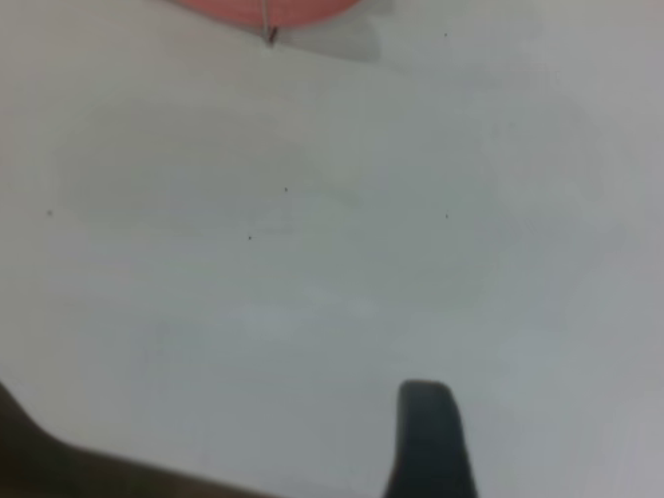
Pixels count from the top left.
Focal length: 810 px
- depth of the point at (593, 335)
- about 44.7 cm
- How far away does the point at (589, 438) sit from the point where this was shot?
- about 42.6 cm
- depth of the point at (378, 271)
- about 44.2 cm
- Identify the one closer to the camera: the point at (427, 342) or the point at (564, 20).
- the point at (427, 342)
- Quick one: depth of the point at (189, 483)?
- about 39.3 cm
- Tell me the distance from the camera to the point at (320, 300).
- about 43.1 cm
